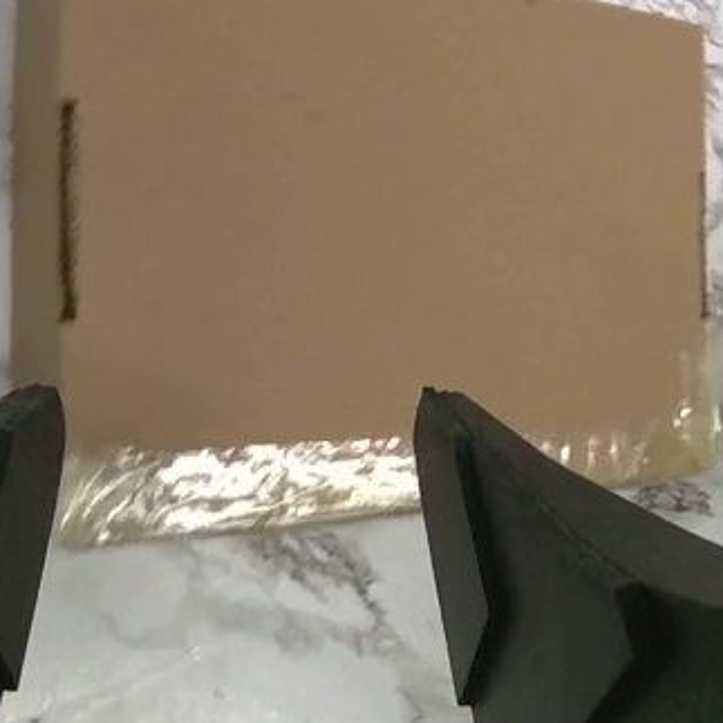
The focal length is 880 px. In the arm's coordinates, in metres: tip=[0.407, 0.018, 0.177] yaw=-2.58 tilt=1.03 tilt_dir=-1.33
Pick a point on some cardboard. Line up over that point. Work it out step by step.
Cardboard: at (312, 164)
Going straight down, the gripper lands at: (81, 394)
Error right in the picture ≈ 0.070 m
Error up in the picture ≈ 0.070 m
Picture right, in the arm's axes = (cos(yaw), sin(yaw)) = (cos(-2.58), sin(-2.58)) = (-0.846, -0.533)
Picture up, in the arm's axes = (-sin(yaw), cos(yaw)) = (0.533, -0.846)
Move = error right × picture right + error up × picture up = 0.070 × (-0.846, -0.533) + 0.070 × (0.533, -0.846) = (-0.022, -0.097) m
Goal = tip + move = (0.407, 0.018) + (-0.022, -0.097) = (0.385, -0.079) m
Length of the move = √((-0.022)² + (-0.097)²) = 0.099 m
Lined up before the move (within 0.02 m)? 0.099 ≥ 0.02, so no
